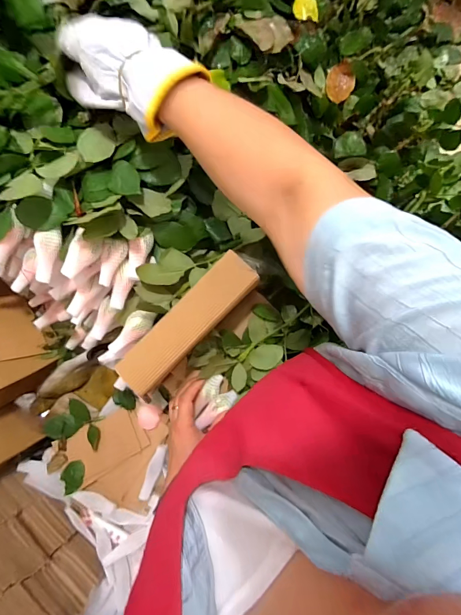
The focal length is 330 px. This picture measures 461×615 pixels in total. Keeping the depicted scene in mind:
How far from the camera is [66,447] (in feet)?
1.862

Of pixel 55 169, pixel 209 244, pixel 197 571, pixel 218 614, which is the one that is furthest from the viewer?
pixel 209 244

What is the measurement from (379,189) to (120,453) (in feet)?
1.977

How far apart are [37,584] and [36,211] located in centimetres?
49.0

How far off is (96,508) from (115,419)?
149mm

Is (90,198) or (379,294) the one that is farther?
(90,198)

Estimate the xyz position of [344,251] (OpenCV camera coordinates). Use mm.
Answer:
(79, -39, 226)

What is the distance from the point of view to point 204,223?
0.455m

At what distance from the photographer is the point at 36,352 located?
22.18 inches

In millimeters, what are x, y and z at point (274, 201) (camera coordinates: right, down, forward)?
(40, -98, 302)

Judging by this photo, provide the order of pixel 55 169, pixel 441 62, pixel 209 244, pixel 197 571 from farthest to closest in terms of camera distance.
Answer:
pixel 441 62 → pixel 209 244 → pixel 55 169 → pixel 197 571

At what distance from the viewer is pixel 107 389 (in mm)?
601

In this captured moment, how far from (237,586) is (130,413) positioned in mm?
409

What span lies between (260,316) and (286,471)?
1.045ft

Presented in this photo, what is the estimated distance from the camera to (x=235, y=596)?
0.201m

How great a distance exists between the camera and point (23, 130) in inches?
16.52

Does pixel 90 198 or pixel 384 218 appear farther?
pixel 90 198

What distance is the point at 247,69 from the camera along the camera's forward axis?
0.465 metres

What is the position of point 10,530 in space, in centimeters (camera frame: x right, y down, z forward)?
(-31.5, 31.8, 46.6)

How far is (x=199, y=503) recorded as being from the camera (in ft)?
0.820

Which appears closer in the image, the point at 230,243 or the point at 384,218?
the point at 384,218

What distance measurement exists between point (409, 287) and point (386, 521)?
4.94 inches

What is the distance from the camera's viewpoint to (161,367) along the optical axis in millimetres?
416
